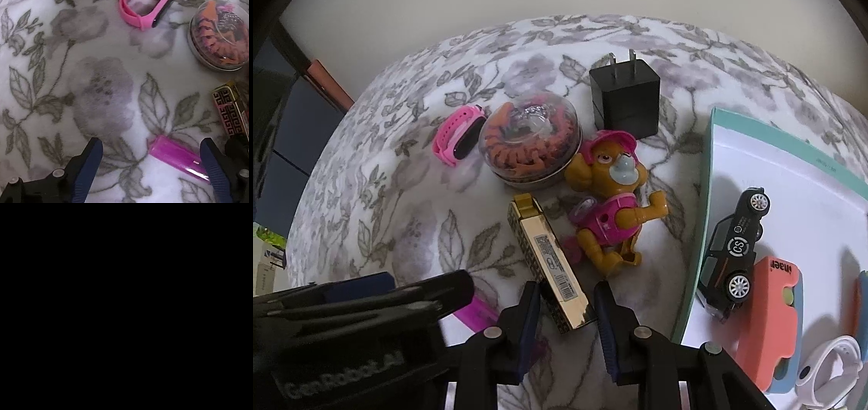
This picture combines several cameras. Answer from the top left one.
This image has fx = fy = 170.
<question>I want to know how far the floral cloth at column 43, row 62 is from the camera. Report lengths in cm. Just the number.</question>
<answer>15.4</answer>
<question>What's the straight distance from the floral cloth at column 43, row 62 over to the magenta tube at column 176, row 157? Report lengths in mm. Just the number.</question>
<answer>155</answer>
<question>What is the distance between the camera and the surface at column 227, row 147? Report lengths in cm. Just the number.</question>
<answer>11.9</answer>
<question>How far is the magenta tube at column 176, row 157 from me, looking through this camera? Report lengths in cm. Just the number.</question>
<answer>12.6</answer>
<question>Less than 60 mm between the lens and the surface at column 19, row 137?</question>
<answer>No.</answer>
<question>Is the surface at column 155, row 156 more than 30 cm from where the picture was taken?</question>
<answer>No.</answer>
